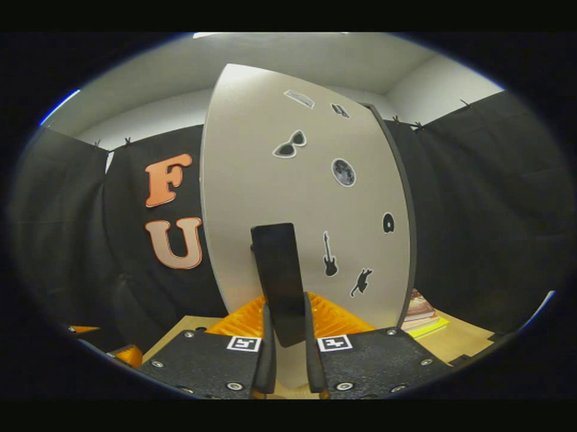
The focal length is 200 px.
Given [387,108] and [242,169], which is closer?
[242,169]

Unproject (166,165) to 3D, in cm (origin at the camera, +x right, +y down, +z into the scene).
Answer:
(-43.2, -20.7, 55.5)

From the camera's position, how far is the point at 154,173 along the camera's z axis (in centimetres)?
53.5

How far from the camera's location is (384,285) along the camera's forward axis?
0.187 metres

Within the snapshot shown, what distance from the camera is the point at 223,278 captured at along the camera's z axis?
126 mm

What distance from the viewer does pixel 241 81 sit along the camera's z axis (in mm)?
154

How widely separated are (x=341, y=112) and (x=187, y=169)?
1.864 feet

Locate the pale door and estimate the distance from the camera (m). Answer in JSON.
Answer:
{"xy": [263, 180], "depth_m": 0.150}

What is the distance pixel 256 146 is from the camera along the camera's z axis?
5.95 inches

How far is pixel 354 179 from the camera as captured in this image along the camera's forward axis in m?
0.188

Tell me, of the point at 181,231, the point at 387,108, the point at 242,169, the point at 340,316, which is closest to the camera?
the point at 340,316

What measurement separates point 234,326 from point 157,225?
584 mm

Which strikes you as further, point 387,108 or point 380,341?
point 387,108

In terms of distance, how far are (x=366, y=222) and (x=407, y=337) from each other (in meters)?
0.144

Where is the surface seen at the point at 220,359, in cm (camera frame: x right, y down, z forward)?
(-2.7, 6.4, 5.2)

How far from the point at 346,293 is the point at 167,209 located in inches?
23.62

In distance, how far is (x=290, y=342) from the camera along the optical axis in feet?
0.428

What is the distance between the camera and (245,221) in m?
0.139
